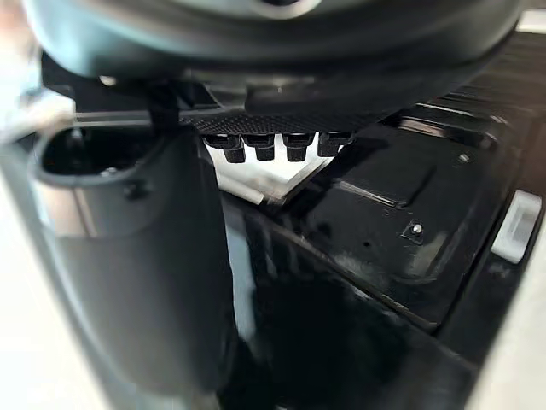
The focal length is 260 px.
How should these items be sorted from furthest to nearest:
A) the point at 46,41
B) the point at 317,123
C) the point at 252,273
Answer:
the point at 252,273
the point at 317,123
the point at 46,41

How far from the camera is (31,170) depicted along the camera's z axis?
4.7 cm

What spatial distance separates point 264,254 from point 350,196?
2.61 inches

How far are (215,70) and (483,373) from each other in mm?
126

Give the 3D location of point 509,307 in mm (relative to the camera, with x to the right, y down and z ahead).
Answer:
(95, 41, 104)

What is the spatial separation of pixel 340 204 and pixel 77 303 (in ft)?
0.447

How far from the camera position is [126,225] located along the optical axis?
49 millimetres

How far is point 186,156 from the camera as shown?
0.180ft

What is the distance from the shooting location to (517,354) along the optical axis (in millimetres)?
96

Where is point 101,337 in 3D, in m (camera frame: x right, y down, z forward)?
(-0.042, 0.031, 0.061)

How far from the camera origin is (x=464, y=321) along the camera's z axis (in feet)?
0.335

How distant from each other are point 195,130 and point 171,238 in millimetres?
25

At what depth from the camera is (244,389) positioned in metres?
0.102

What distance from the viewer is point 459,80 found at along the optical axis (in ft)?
0.180

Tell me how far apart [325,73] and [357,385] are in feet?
0.344

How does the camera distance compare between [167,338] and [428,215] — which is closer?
[167,338]

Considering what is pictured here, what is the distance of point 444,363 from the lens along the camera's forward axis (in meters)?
0.094

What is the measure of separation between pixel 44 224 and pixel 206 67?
0.141 feet

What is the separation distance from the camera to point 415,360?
96 millimetres

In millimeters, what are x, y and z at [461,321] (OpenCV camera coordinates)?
(73, 45, 102)

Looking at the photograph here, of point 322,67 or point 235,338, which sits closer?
point 322,67

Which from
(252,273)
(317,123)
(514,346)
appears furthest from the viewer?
(252,273)

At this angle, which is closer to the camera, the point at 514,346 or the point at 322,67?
the point at 322,67
